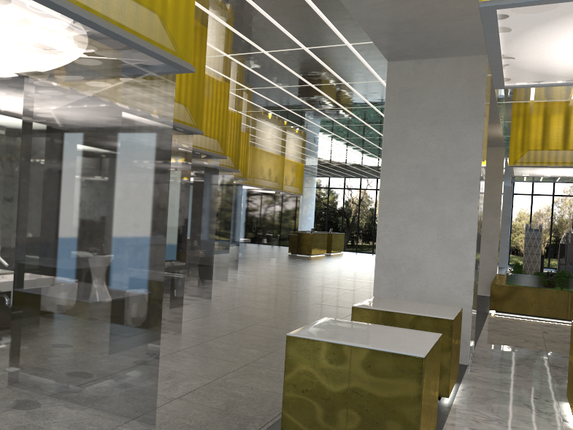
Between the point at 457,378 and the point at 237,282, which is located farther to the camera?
the point at 237,282

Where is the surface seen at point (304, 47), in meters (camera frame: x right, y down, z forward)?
(0.35, -3.51, 13.71)

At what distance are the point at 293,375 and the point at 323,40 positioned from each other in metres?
8.19

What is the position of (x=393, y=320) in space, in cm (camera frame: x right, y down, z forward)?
(140, 145, 933)

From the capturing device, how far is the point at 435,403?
747 centimetres

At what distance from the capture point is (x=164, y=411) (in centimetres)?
716

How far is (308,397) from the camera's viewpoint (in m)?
6.57

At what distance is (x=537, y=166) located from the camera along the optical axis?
1930 cm

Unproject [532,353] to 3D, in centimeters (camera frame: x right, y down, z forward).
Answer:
(457, 270, 1390)

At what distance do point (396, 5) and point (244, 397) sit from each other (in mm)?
5721

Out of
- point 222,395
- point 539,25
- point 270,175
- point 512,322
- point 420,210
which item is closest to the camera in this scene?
point 539,25

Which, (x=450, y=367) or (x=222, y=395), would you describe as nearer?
(x=222, y=395)

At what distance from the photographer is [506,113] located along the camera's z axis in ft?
69.8

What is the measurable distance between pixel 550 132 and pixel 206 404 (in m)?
14.6

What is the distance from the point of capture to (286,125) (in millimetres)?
24890

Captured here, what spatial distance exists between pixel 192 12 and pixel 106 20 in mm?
1687

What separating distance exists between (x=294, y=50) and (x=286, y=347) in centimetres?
855

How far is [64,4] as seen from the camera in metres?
4.54

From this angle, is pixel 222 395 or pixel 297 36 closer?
pixel 222 395

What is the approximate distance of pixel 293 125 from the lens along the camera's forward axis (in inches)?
978

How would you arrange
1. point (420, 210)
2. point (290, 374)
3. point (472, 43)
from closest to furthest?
point (290, 374), point (472, 43), point (420, 210)

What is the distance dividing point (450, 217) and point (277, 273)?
51.2 ft

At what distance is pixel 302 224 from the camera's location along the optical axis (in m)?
50.5
